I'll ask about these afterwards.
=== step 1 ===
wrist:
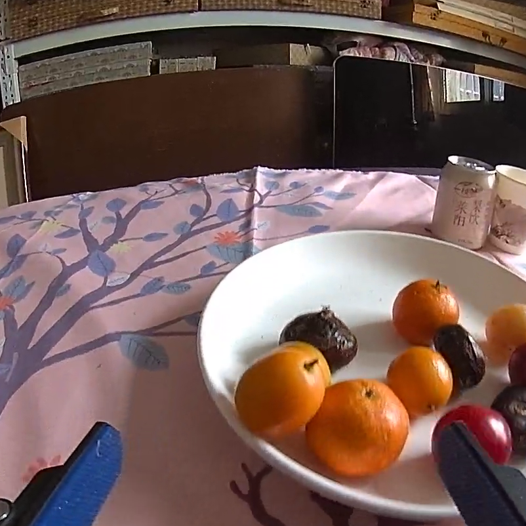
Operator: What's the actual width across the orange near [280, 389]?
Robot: 4 cm
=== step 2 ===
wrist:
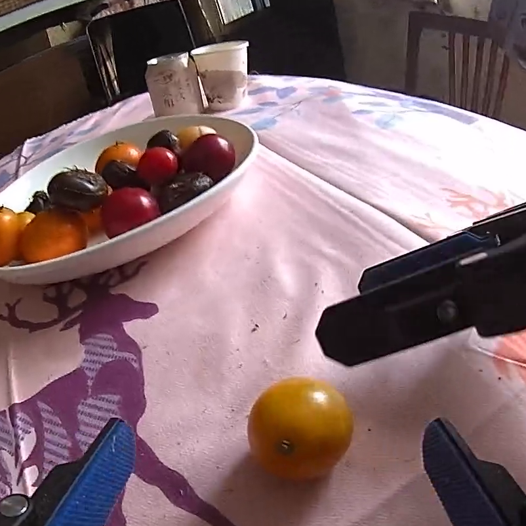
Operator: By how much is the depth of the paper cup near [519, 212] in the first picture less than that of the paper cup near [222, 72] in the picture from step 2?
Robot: 7 cm
